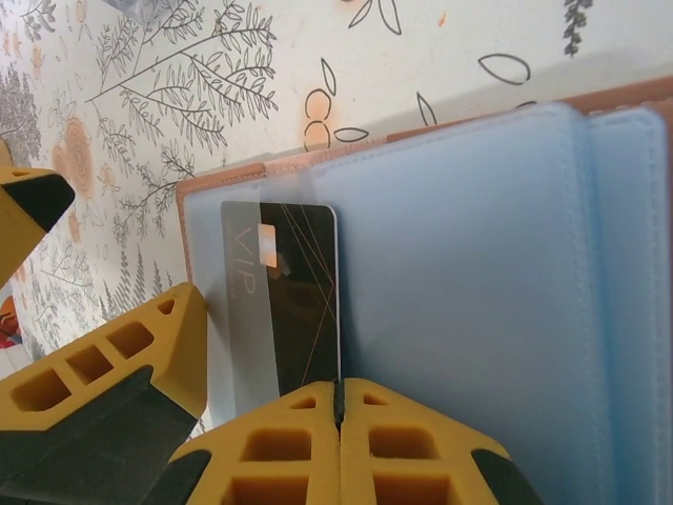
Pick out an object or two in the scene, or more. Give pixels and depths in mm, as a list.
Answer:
- credit card (300, 295): 113 mm

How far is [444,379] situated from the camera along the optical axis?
0.286 ft

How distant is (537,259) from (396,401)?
0.120 feet

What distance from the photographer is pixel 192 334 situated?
0.129 metres

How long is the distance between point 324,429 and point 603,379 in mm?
46

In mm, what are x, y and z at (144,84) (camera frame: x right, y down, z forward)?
(-77, -67, 164)

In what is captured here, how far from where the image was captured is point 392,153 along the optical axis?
0.086m

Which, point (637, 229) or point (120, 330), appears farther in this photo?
point (120, 330)

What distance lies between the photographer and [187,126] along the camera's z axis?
14.8cm

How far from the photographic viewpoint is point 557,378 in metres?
0.070

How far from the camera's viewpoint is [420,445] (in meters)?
0.071

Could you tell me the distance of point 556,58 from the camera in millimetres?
66

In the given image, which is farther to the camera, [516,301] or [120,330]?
[120,330]

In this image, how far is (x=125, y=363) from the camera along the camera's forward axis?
109 mm

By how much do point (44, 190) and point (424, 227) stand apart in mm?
172

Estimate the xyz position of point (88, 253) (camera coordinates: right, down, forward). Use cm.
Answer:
(-15.6, 0.1, 25.9)

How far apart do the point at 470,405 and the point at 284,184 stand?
0.070 meters

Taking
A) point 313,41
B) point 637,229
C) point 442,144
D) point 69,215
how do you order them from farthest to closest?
point 69,215, point 313,41, point 442,144, point 637,229
